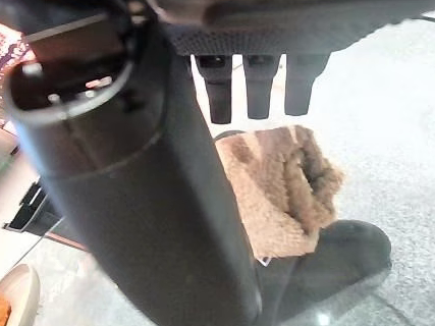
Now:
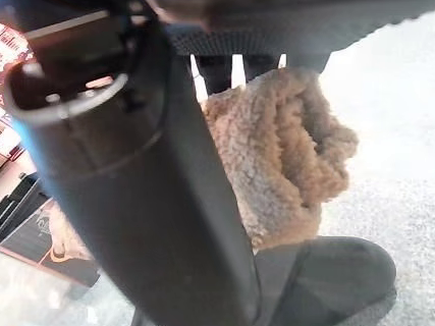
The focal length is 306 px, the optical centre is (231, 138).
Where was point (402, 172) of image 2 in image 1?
[401, 156]
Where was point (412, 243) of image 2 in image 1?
[406, 221]
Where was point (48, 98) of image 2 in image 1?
on the gripper
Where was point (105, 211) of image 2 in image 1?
on the gripper
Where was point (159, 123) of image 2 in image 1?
on the gripper
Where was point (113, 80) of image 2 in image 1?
on the gripper
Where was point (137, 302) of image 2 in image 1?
on the gripper
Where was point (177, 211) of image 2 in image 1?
on the gripper
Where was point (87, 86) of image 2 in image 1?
on the gripper
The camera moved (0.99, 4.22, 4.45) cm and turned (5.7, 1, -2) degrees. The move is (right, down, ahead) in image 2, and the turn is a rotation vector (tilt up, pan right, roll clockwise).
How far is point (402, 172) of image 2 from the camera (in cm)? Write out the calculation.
Same point in image 1: (401, 156)
Lens distortion: small
With the camera's turn undone = (401, 156) rotated by (-5.7, -1, 2) degrees = (395, 192)
Parallax in y = 192 − 172 = 20 px
Pixels from centre = 192 − 138 = 54 px
Depth = (focal length × move down − pixels from centre × move ahead) / parallax = (306 × 4.22 − 54 × 4.45) / 20 = (1291.32 − 240.3) / 20 = 1051.02 / 20 = 52.6 cm
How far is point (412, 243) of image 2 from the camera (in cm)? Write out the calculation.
Same point in image 1: (406, 221)
Lens distortion: small
With the camera's turn undone = (406, 221) rotated by (-5.7, -1, 2) degrees = (401, 260)
Parallax in y = 260 − 243 = 17 px
Pixels from centre = 260 − 138 = 122 px
Depth = (focal length × move down − pixels from centre × move ahead) / parallax = (306 × 4.22 − 122 × 4.45) / 17 = (1291.32 − 542.9) / 17 = 748.42 / 17 = 44.0 cm
